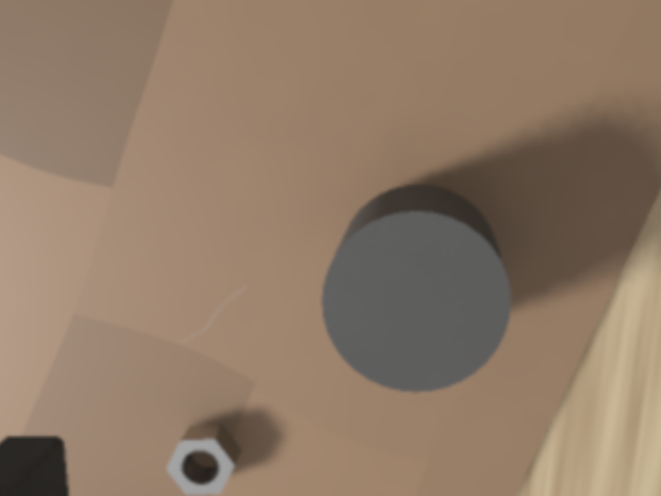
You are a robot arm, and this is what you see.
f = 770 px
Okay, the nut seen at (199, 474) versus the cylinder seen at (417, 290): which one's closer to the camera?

cylinder

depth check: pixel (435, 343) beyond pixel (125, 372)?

No.

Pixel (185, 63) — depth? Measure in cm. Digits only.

20.1

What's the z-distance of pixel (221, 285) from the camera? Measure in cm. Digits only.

21.6

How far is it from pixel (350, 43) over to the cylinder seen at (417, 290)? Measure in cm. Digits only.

6.7

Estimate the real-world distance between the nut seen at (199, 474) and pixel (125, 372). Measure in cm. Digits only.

3.5

